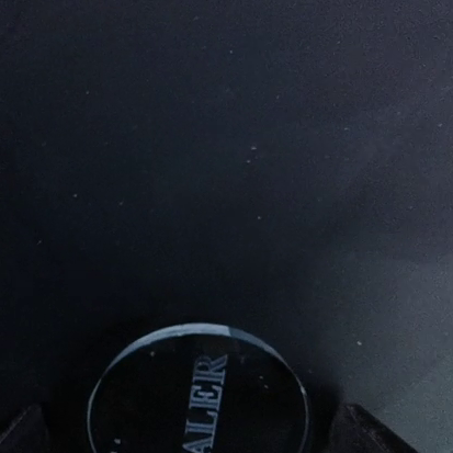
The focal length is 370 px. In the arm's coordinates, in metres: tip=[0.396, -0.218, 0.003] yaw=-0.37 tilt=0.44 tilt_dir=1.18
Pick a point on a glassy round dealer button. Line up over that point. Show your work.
Glassy round dealer button: pixel (199, 421)
Going straight down, the gripper lands at: (189, 427)
Error right in the image ≈ 0.003 m
Error up in the image ≈ 0.004 m
Image right, in the arm's axes = (cos(yaw), sin(yaw)) = (cos(-0.37), sin(-0.37)) = (0.932, -0.362)
Image up, in the arm's axes = (-sin(yaw), cos(yaw)) = (0.362, 0.932)
Move = error right * image right + error up * image up = 0.003 * (0.932, -0.362) + 0.004 * (0.362, 0.932) = (0.004, 0.003) m
Target = tip + move = (0.396, -0.218) + (0.004, 0.003) = (0.400, -0.215) m
Distance to move = sqrt(0.004^2 + 0.003^2) = 0.005 m
Already lined up (within 0.02 m)? 0.005 < 0.02, so yes
